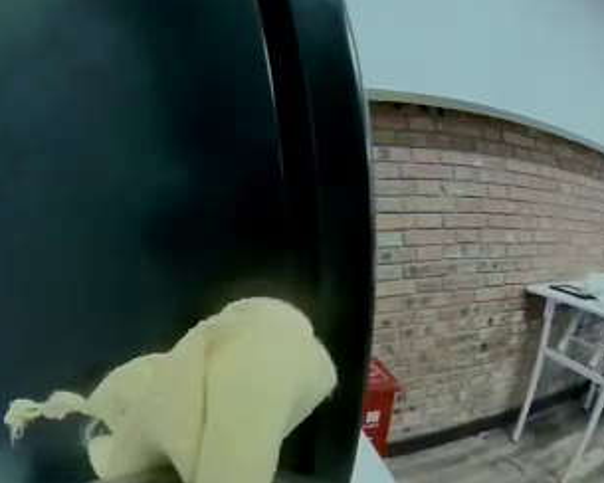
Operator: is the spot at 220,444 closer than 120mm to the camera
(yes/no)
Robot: Yes.
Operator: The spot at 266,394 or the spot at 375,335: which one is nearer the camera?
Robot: The spot at 266,394.
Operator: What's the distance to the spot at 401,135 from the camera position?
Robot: ~1168mm.
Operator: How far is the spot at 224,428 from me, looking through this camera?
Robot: ~70mm.
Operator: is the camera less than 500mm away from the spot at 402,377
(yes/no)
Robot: No.
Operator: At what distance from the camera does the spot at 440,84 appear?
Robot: ~1064mm.
